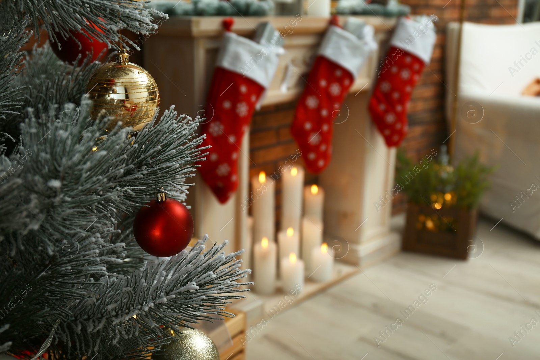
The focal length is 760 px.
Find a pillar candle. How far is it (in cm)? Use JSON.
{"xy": [263, 207], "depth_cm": 250.5}
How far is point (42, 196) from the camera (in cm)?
115.6
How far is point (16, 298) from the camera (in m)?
1.214
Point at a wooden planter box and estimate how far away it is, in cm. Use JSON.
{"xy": [439, 239], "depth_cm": 282.0}
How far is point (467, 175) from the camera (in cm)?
280.0
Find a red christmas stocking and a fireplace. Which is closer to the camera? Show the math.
Red christmas stocking: at (233, 107), depth ≈ 208.1 cm
Fireplace: at (274, 139), depth ≈ 267.3 cm
Compare the depths: 208.1 < 267.3
Answer: red christmas stocking
